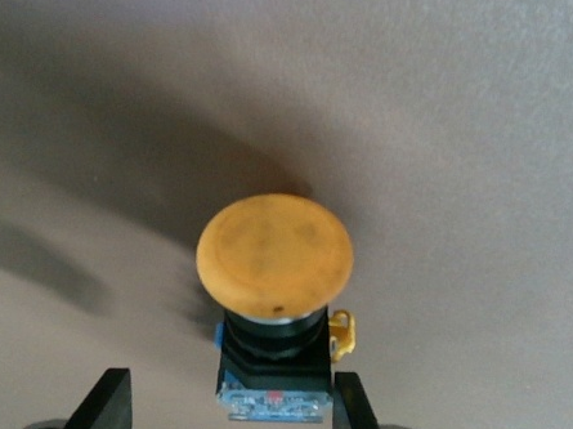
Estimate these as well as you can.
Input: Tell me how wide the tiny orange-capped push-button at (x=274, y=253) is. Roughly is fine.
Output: 4 cm
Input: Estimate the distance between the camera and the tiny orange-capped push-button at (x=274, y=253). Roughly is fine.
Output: 12 cm
